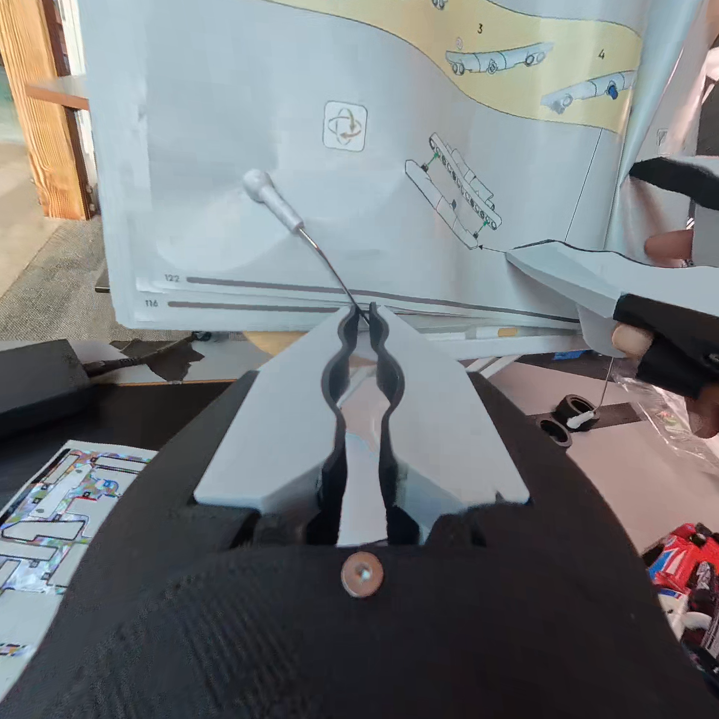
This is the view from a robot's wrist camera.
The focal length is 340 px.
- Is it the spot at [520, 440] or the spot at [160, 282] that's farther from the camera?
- the spot at [160, 282]
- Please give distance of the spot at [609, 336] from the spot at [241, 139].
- 0.188 metres
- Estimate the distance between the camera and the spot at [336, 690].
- 0.043 metres
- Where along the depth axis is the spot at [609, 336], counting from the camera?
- 0.170 metres
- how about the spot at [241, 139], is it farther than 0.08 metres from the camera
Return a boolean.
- true
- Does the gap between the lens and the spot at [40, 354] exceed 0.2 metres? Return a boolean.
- true
